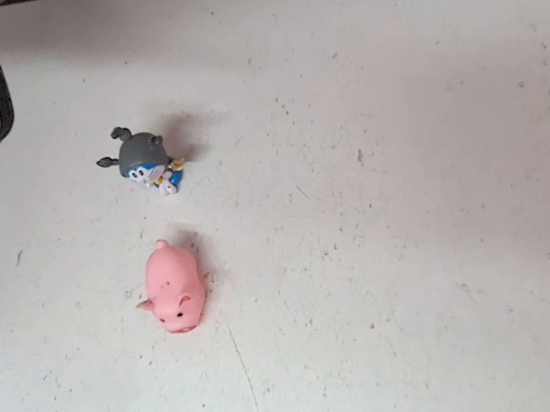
Does a rightward nudge carry the grey figurine toward the centre or away from the centre of the image? Answer: toward the centre
Scanning upward from the bottom edge of the image, which of the pink pig or the grey figurine do you hit last? Answer: the grey figurine
If pixels are streamed from the bottom row upward, does the grey figurine arrive after the pink pig? Answer: yes
